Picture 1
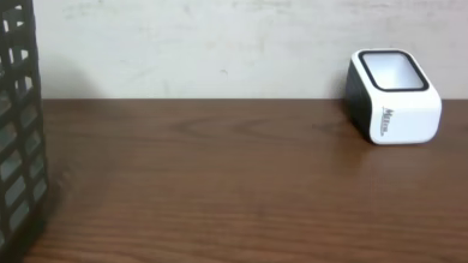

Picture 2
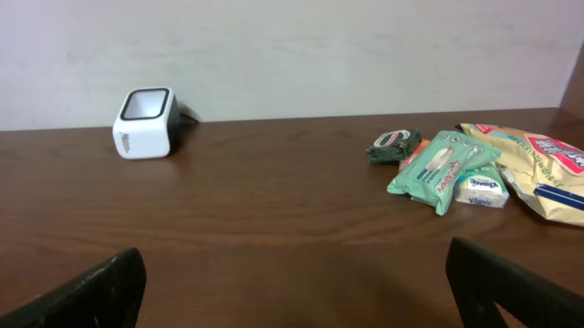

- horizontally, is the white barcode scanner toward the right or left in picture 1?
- right
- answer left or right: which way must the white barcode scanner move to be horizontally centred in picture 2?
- right
